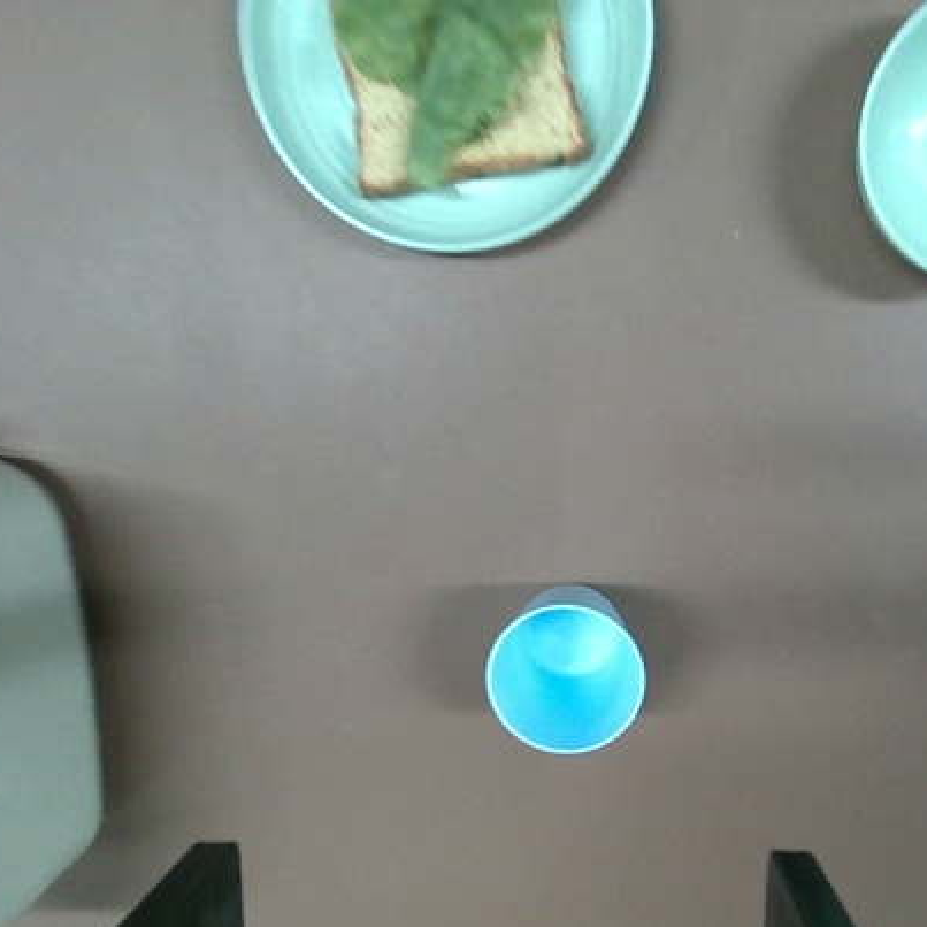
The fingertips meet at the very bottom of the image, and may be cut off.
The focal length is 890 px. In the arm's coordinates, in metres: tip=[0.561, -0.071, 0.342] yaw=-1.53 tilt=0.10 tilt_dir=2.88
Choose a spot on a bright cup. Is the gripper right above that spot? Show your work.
Bright cup: at (564, 682)
Going straight down, the gripper lands at: (562, 557)
Error right in the picture ≈ 0.001 m
Error up in the picture ≈ -0.068 m
Picture right, in the arm's axes = (cos(yaw), sin(yaw)) = (cos(-1.53), sin(-1.53)) = (0.041, -0.999)
Picture up, in the arm's axes = (-sin(yaw), cos(yaw)) = (0.999, 0.041)
Move = error right · picture right + error up · picture up = 0.001 · (0.041, -0.999) + (-0.068) · (0.999, 0.041) = (-0.068, -0.004) m
New position = tip + move = (0.561, -0.071) + (-0.068, -0.004) = (0.493, -0.075) m
Distance to move = √((-0.068)² + (-0.004)²) = 0.068 m
Lined up (within 0.02 m)? 0.068 ≥ 0.02, so no
